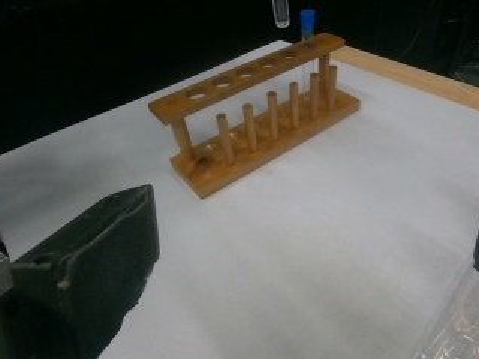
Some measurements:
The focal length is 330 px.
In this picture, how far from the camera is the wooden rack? about 0.347 m
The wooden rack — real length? about 0.195 m
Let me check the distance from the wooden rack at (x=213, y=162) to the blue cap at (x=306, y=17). about 0.191 m
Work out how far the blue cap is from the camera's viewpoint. about 0.359 m
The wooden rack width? about 0.103 m
